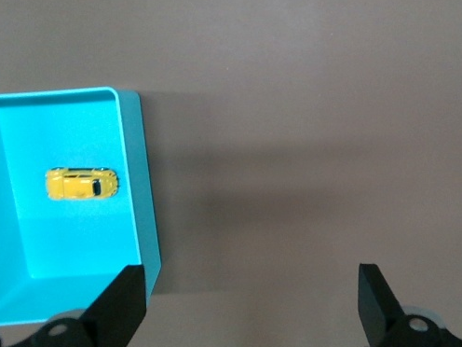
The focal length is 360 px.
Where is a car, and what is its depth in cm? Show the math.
Pixel: (82, 183)
Opposite edges: (47, 184), (117, 184)
Span in pixels = 117 - 47 = 70 px
Real span ~ 10.3 cm
Distance from the camera = focal length * real span / span in pixels = 360 * 10.3 / 70 = 53.0 cm
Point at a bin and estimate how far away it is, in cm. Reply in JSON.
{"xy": [133, 176], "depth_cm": 49.2}
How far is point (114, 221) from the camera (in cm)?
59.8
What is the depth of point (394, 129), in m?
0.573
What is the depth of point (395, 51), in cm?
55.3
